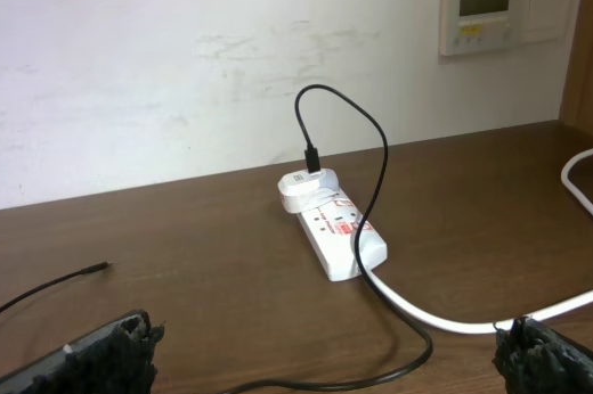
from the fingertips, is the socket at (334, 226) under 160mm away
no
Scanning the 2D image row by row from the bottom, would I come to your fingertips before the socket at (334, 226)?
yes
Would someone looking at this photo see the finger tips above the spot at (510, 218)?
no
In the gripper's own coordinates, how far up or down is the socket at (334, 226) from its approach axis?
down by 126mm
